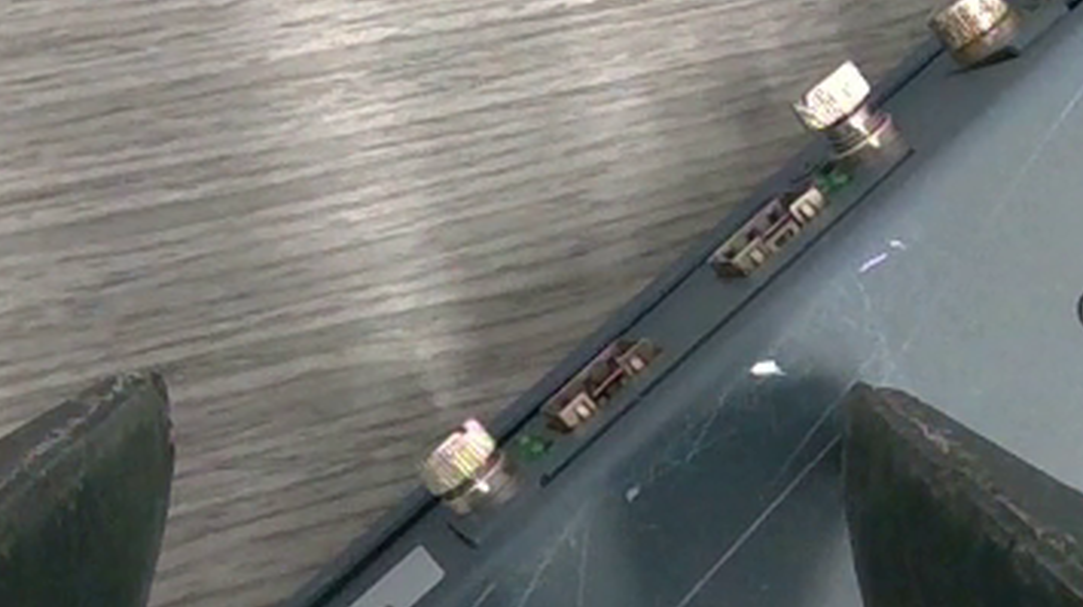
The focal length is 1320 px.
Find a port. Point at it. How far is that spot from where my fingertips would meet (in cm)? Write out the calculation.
Where the fingertips would meet: at (504, 415), depth: about 14.9 cm
Port: at (626, 355), depth: about 16.7 cm
Forward = object depth - fingertip depth = 16.7 - 14.9 = 1.8 cm
Right of the fingertips: about 1.5 cm
Down from the fingertips: about -0.5 cm
Distance = sqrt(forward^2 + right^2 + down^2) = sqrt(1.8^2 + 1.5^2 + (-0.5)^2) = 2.4 cm
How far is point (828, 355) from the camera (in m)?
0.155
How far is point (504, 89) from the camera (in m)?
0.190
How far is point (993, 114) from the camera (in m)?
0.164
